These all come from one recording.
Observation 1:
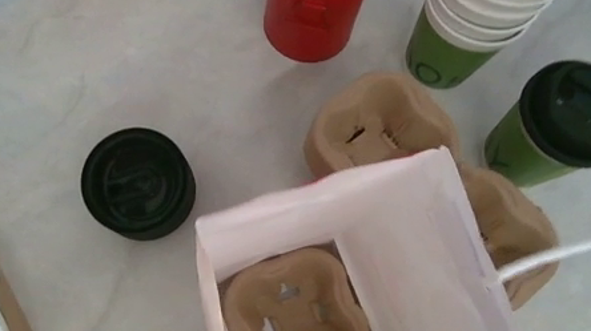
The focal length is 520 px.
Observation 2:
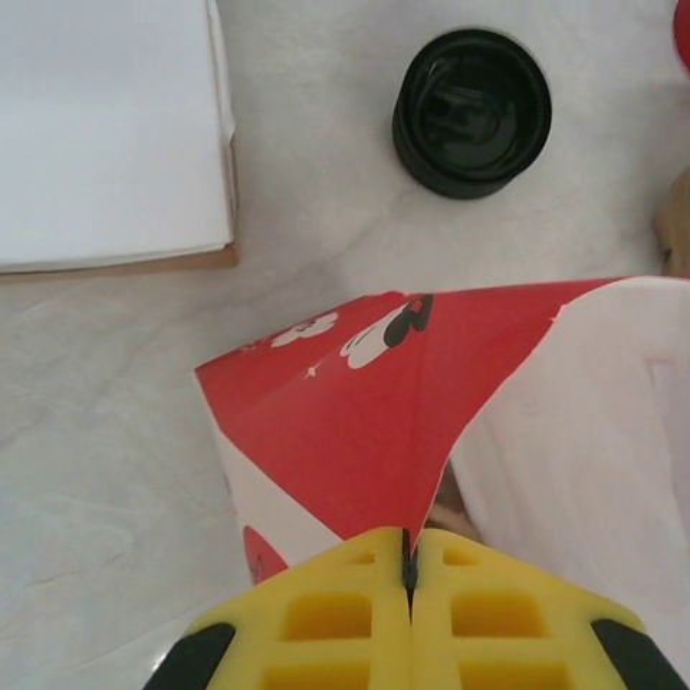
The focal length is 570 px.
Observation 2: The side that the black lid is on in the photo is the right.
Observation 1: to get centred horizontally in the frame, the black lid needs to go right.
